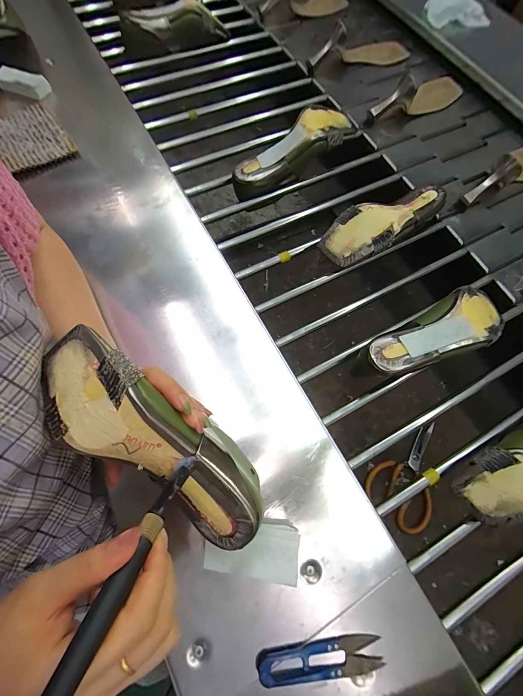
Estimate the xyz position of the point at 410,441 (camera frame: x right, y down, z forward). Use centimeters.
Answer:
(28.6, 17.9, 55.5)

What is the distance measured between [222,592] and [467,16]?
1.217m

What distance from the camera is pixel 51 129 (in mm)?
461

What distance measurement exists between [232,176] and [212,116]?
219 mm

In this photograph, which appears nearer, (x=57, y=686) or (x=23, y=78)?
(x=57, y=686)

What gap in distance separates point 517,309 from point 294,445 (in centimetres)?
55.8

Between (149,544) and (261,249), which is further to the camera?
(261,249)

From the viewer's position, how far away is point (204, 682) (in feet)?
0.870

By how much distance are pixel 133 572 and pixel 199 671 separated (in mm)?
194

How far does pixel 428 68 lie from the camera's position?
0.687 m

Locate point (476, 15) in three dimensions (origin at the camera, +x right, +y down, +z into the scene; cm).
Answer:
(50.7, -78.6, 68.4)

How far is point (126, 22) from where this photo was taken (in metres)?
0.580

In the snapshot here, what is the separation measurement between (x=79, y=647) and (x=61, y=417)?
14.2 cm

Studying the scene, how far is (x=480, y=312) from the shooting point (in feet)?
1.299

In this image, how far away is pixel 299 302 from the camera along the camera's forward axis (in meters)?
0.675

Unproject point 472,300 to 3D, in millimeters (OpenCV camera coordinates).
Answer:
(288, -64, 395)

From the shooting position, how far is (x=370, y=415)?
1.917ft

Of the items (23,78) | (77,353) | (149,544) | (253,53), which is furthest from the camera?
(253,53)

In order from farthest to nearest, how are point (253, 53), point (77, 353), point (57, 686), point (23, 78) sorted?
point (253, 53) > point (23, 78) > point (77, 353) > point (57, 686)

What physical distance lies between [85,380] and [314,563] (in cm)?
28.8

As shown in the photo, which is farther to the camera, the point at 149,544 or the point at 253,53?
the point at 253,53

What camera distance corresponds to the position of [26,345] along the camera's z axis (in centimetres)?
22.3

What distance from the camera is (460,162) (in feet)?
1.873
